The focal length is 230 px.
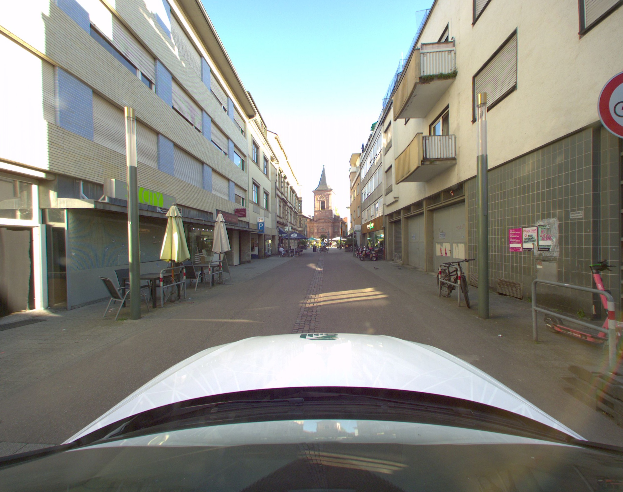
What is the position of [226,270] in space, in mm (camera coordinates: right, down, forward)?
(-3935, 1132, 10213)

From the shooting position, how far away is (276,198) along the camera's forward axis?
29057 mm

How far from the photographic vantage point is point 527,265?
5804 mm

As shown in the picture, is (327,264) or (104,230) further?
(327,264)

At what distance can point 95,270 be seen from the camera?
6.33m

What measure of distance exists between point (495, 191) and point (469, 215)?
142 centimetres

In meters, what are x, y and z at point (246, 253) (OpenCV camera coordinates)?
(-5.76, 0.72, 19.39)

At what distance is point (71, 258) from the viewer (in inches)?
223

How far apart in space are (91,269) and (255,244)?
58.7 feet

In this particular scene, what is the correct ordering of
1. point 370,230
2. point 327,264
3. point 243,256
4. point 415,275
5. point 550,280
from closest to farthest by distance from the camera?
point 550,280 → point 415,275 → point 327,264 → point 243,256 → point 370,230

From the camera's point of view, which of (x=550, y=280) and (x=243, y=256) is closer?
(x=550, y=280)

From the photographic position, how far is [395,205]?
16.5 meters

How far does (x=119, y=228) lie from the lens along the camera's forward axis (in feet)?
23.4

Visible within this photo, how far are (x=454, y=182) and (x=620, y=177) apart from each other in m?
4.83

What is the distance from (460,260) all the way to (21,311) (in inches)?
411

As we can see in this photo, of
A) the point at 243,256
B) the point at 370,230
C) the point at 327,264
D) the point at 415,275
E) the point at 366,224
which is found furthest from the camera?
the point at 366,224

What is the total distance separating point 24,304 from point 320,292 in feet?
23.8

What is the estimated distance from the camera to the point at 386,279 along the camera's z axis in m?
9.92

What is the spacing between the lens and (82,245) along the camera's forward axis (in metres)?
5.97

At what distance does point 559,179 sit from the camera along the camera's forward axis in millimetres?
4983

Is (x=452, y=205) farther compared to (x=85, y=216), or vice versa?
(x=452, y=205)

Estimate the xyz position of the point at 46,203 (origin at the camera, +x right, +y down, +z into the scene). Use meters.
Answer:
(-6.44, -0.97, 5.58)

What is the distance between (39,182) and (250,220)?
576 inches
